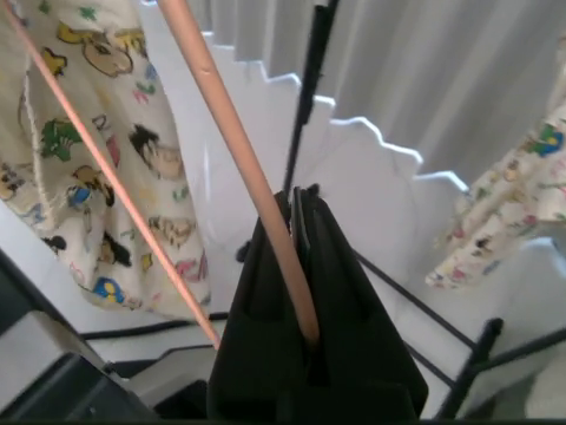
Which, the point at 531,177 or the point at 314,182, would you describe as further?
the point at 314,182

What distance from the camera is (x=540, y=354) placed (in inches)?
33.19

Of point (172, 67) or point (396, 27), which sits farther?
point (172, 67)

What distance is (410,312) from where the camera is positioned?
45.30 inches

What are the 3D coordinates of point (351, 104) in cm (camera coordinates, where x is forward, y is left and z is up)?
(149.5, -26.3, 42.0)

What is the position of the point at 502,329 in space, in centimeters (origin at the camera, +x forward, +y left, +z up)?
(115.4, -64.5, -34.6)

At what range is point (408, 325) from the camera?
112.7 centimetres

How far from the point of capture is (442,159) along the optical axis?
1.40 meters

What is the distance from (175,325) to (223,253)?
0.26 m

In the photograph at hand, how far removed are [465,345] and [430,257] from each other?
27.6 cm

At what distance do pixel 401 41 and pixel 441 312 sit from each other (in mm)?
850

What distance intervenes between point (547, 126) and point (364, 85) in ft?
3.14

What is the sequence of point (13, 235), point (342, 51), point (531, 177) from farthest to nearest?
point (342, 51) > point (13, 235) > point (531, 177)

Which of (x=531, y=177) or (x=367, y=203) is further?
(x=367, y=203)

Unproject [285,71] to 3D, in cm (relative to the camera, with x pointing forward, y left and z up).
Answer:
(160.1, -0.8, 59.3)

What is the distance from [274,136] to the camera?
1455 mm

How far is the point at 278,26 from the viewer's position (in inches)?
56.97

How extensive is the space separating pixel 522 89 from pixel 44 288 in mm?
1454

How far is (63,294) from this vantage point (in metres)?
1.02

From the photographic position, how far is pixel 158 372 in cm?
76.5

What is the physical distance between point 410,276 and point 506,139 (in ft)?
1.69

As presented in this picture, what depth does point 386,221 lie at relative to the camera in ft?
4.30

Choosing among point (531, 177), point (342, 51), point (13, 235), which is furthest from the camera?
point (342, 51)
